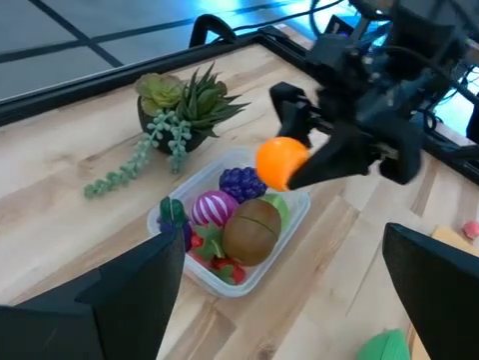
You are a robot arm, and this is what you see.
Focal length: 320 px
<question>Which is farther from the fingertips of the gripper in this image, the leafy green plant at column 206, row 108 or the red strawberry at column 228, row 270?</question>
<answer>The leafy green plant</answer>
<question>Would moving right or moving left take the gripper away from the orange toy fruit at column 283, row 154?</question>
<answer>Left</answer>
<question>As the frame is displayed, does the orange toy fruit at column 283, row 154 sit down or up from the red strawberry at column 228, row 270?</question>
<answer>Up</answer>
